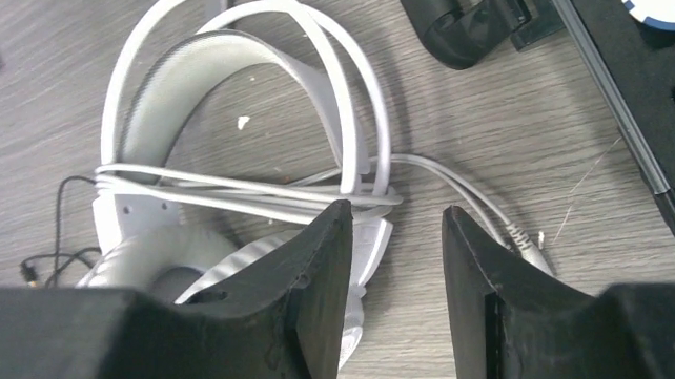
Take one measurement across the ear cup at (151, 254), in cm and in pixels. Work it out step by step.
Physical size ≈ 2.4 cm
Endpoints: (145, 233), (159, 277)
Size in pixels = √((159 - 145)² + (277 - 233)²) = 46 px
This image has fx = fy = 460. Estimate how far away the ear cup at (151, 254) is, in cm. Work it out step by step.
Depth = focal length · physical size / size in pixels = 460 · 2.4 / 46 = 24.0 cm
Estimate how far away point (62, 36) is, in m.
0.338
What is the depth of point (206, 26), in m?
0.262
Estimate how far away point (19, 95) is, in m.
0.368
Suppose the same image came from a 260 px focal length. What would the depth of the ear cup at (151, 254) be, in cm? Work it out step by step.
Depth = focal length · physical size / size in pixels = 260 · 2.4 / 46 = 13.6 cm
